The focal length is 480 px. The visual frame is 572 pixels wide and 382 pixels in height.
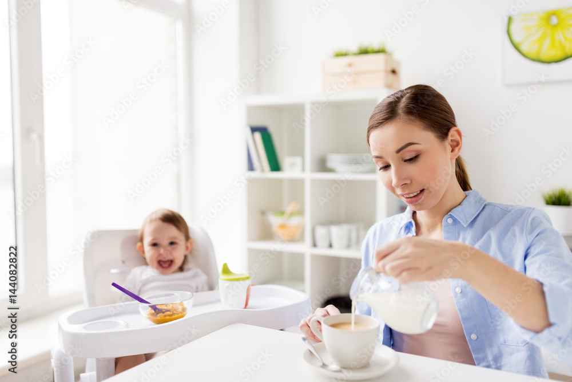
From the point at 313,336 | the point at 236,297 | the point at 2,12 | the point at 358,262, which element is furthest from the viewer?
the point at 358,262

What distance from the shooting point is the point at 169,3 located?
2812mm

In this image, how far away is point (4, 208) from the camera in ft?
6.70

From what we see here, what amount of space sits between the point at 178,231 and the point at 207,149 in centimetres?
116

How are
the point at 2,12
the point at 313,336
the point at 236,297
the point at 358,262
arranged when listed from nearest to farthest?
1. the point at 313,336
2. the point at 236,297
3. the point at 2,12
4. the point at 358,262

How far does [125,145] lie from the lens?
8.64 ft

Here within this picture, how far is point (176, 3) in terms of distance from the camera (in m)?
2.88

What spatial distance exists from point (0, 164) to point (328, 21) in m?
1.81

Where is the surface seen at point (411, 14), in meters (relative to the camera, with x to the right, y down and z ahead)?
(0.65, -0.92, 2.48)

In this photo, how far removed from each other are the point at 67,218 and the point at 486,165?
206 centimetres

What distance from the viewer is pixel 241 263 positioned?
271 centimetres

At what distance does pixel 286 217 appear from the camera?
8.47ft

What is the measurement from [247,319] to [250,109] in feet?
4.79

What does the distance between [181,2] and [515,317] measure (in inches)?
105

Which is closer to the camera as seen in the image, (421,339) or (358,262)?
(421,339)

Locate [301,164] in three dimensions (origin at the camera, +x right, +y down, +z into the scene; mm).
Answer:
(86, -147, 2609)

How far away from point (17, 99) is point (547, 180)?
241cm

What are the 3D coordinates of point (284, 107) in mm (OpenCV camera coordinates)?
(-8, -485, 2787)

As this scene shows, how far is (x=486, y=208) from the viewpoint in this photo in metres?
1.23

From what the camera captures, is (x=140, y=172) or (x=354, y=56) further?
(x=140, y=172)

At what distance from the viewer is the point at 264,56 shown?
2941mm

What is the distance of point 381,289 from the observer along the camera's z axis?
83 cm

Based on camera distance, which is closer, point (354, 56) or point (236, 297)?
point (236, 297)
